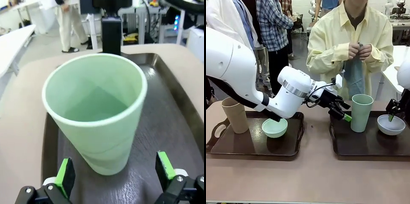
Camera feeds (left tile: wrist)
Depth-wise, which is further back, the spot at pixel x=28, y=114 or the upright pale green cup located at x=96, y=115?
The spot at pixel x=28, y=114.

Need depth of the spot at pixel x=91, y=96 from the camera. I need it in inches.
7.3 inches.

How far from the upright pale green cup located at x=96, y=115 is the spot at pixel x=89, y=95? I need it in inches.
1.4 inches.

How far is the spot at pixel x=138, y=108 located from the spot at pixel x=28, y=114? I need it in inches.
11.7 inches.

Depth check: which is nearer the camera, the spot at pixel x=138, y=108 or the spot at pixel x=78, y=117?
The spot at pixel x=138, y=108.

Depth reading at the spot at pixel x=78, y=28? I need it in inches.
84.3 inches.

nearer the camera? the spot at pixel x=89, y=95 or the spot at pixel x=37, y=63
The spot at pixel x=89, y=95.

